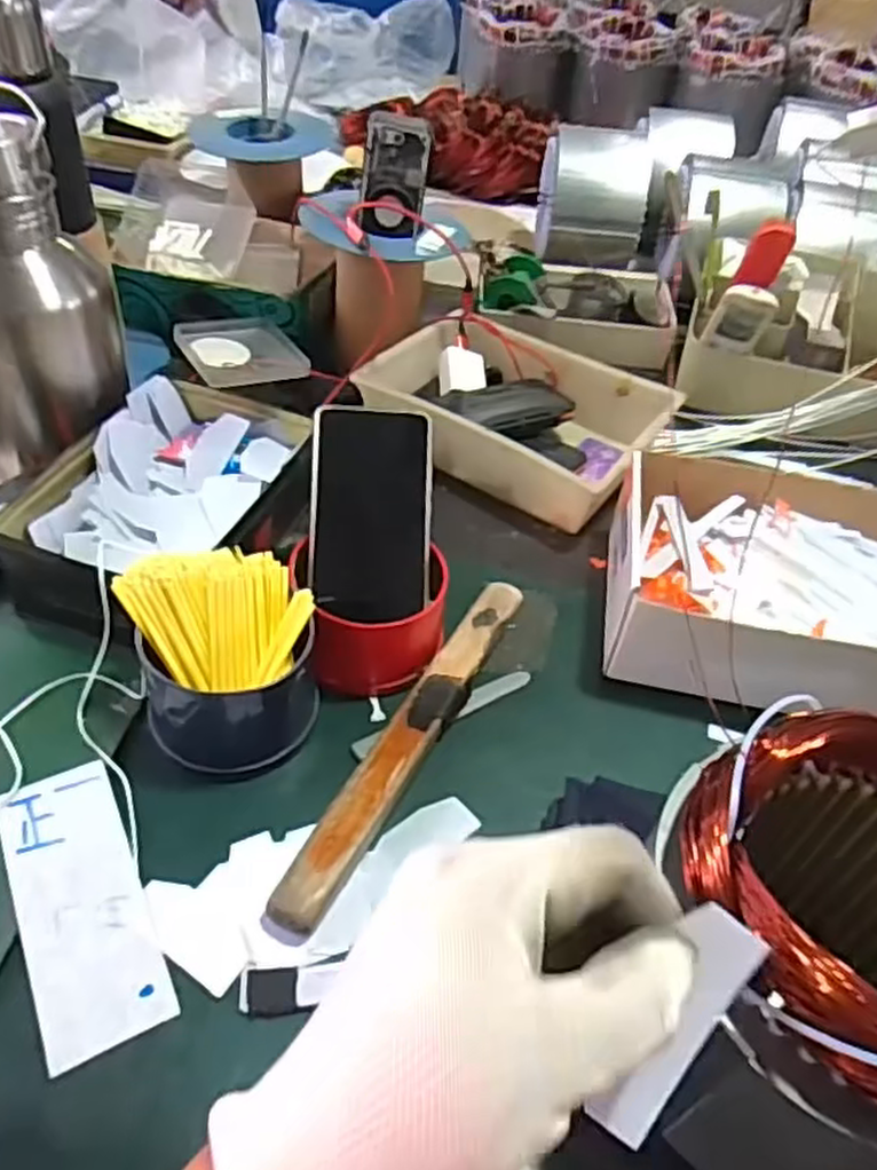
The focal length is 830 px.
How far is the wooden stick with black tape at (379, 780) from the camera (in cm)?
49.5
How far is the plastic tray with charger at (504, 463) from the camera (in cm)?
72.9
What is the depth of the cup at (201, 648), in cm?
47.9
